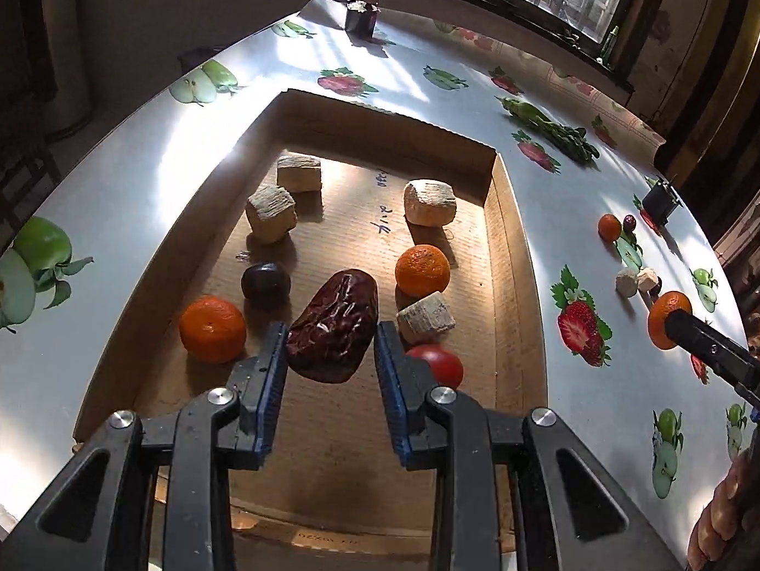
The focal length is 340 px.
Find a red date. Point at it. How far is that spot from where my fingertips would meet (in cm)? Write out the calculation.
Where the fingertips would meet: pixel (331, 330), depth ≈ 13.1 cm
Red date: pixel (334, 329), depth ≈ 10.7 cm
Ahead = object depth − fingertip depth = 10.7 − 13.1 = -2.4 cm
Right of the fingertips ≈ 0.1 cm
Down from the fingertips ≈ -0.7 cm
Distance = √(ahead² + right² + down²) = √((-2.4)² + 0.1² + (-0.7)²) = 2.5 cm
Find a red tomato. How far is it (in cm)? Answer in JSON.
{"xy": [447, 369], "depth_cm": 14.8}
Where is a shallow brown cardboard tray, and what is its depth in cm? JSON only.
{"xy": [332, 486], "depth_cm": 12.9}
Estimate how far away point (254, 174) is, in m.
0.248
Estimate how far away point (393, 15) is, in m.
0.567
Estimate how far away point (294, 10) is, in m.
1.097
